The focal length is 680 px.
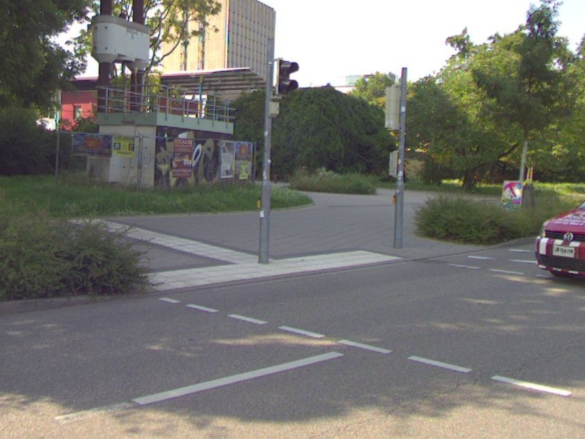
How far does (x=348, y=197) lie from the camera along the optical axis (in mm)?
26856

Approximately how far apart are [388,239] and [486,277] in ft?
13.8

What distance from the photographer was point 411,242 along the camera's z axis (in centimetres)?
1459

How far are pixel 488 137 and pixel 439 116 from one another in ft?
8.72

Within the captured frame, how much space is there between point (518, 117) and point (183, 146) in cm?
937

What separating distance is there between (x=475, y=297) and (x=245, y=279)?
2.88m

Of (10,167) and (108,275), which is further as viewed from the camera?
(10,167)

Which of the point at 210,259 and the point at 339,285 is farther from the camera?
the point at 210,259

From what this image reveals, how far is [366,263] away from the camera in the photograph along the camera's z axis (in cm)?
1160

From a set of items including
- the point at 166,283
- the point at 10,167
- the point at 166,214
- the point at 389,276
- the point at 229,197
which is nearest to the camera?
the point at 166,283

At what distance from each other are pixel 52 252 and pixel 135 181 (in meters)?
12.9

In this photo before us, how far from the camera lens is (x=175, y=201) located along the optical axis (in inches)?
700

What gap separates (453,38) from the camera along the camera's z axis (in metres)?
54.3

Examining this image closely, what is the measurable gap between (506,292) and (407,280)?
1.28m

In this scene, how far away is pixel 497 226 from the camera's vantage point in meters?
15.6

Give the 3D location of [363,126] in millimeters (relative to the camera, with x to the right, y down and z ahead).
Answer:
(4643, -6070, 46988)

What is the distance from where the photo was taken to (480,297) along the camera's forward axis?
351 inches

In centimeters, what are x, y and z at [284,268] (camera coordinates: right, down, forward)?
(-15, 71, 1045)

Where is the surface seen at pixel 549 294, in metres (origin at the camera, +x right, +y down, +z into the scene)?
(3.18, 0.89, 9.40)

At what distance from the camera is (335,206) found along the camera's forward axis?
72.3ft

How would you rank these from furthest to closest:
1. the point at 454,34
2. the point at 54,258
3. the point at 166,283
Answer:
the point at 454,34
the point at 166,283
the point at 54,258

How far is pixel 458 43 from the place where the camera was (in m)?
55.7

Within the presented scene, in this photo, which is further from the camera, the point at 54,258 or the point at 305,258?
the point at 305,258
